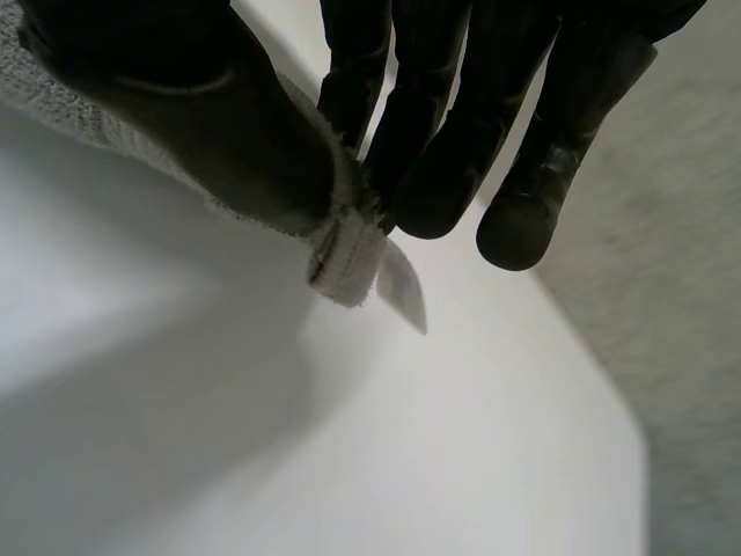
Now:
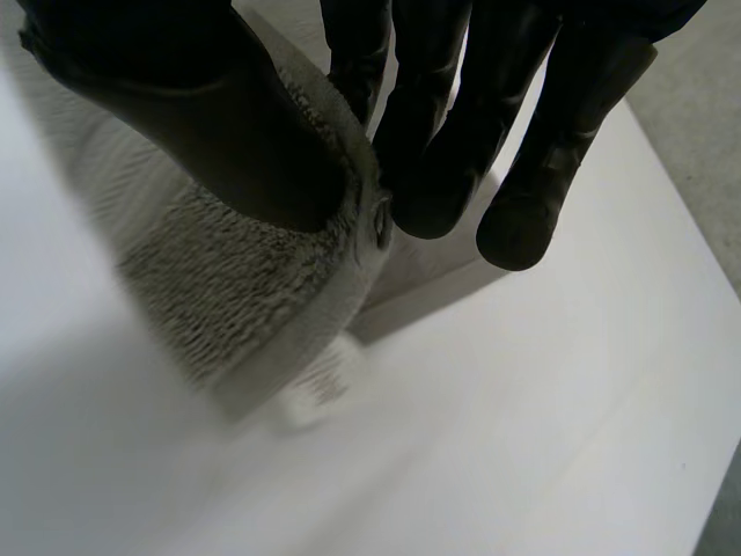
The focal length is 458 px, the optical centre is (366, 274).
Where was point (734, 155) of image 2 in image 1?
[582, 242]
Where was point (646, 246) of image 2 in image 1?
[527, 337]
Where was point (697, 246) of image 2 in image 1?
[568, 328]
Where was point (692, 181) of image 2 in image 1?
[552, 266]
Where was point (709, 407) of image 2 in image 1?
[615, 500]
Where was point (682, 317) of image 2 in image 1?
[572, 406]
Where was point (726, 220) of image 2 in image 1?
[587, 301]
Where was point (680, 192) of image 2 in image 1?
[543, 277]
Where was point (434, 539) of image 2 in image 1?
out of view
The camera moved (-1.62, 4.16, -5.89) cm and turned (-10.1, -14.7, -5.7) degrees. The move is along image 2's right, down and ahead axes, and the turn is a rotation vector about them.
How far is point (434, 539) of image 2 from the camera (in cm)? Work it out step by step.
Match in image 1: out of view, so can't triangulate
Depth ≈ 28.5 cm
